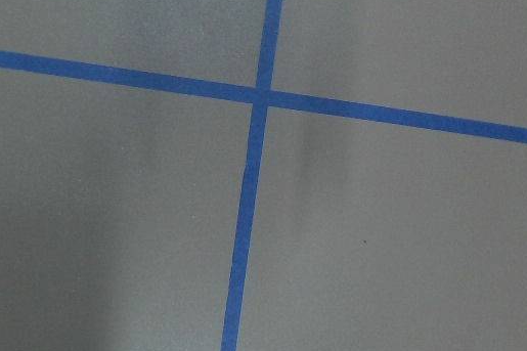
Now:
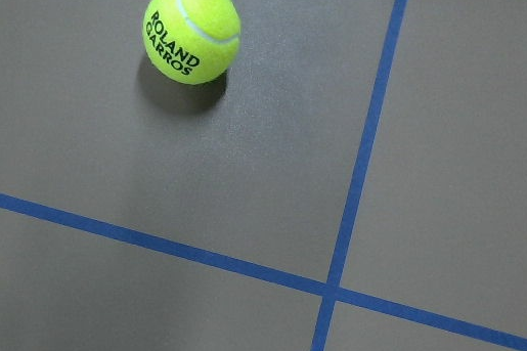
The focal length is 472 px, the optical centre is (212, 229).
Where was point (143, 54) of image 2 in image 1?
out of view
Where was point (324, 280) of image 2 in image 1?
[253, 85]
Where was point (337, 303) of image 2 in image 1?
[269, 109]
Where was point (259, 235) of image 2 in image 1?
[169, 41]
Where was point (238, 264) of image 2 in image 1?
[150, 79]
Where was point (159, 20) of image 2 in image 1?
out of view
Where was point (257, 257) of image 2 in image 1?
[170, 67]
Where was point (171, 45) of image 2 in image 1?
out of view
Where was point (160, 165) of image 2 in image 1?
out of view
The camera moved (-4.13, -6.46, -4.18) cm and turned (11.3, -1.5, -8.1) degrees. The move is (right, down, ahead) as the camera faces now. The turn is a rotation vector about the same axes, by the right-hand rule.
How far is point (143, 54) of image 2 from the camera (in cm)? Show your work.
Match in image 1: out of view, so can't triangulate
Depth ≈ 36.5 cm
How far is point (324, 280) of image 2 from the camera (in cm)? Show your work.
Match in image 1: (253, 85)
Lens distortion: small
Without the rotation = (253, 85) rotated by (-11.3, 1.5, 8.1) degrees = (276, 189)
Disparity in y = 189 - 280 = -91 px
Pixels from centre = 189 - 229 = -40 px
Depth = (focal length * move down - pixels from centre * move ahead) / disparity = (472 * (-6.46) - (-40) * (-4.18)) / (-91) = (-3049.12 - 167.2) / (-91) = -3216.32 / (-91) = 35.3 cm
